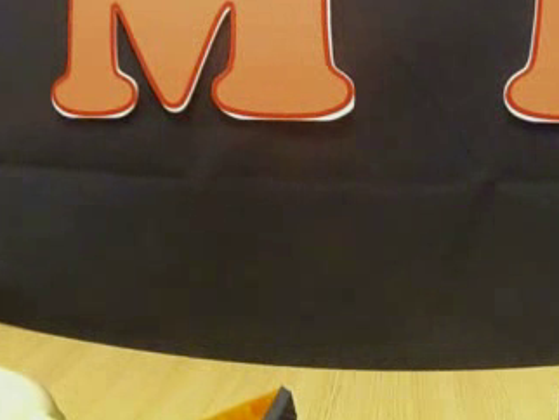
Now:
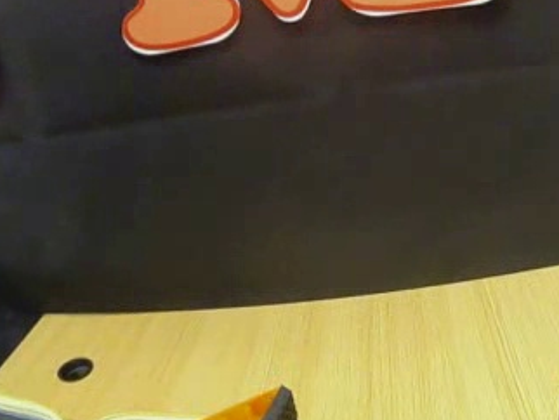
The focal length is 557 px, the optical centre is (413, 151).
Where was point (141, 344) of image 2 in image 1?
[31, 360]
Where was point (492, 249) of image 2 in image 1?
[330, 342]
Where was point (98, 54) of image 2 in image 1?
[35, 106]
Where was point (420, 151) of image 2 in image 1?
[268, 241]
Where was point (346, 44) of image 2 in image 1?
[218, 137]
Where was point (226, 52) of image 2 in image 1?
[125, 127]
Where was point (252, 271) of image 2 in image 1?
[125, 317]
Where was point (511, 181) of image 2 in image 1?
[348, 282]
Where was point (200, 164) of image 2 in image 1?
[93, 215]
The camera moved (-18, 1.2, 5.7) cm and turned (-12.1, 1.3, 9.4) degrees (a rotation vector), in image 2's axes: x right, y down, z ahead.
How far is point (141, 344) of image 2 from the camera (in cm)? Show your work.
In image 1: (31, 360)
Lens distortion: too large to triangulate
Depth by eye ≈ 64.1 cm
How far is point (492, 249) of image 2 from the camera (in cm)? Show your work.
In image 1: (330, 342)
Lens distortion: too large to triangulate
Depth by eye ≈ 65.3 cm
